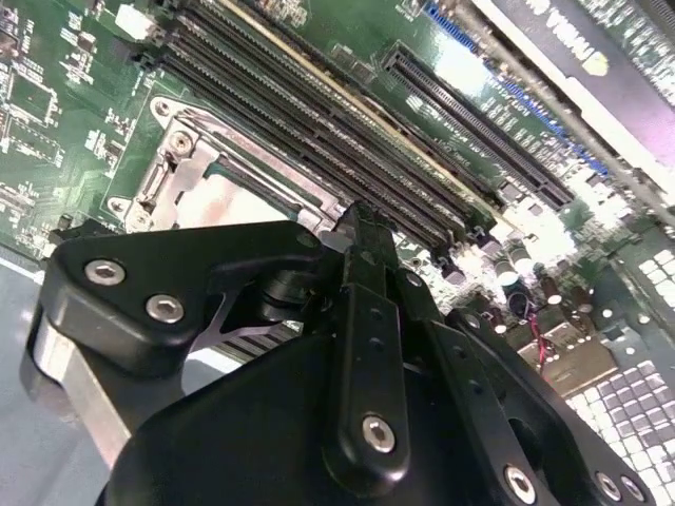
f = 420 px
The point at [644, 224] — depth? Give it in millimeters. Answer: Maybe 174 mm.
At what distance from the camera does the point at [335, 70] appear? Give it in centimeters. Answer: About 14.7 cm from the camera.
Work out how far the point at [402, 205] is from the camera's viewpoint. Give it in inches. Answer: Maybe 6.9 in.
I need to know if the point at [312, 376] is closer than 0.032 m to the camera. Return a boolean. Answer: false
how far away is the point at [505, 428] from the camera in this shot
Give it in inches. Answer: 3.0 in or so.
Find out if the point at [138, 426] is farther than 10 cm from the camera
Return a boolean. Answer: false
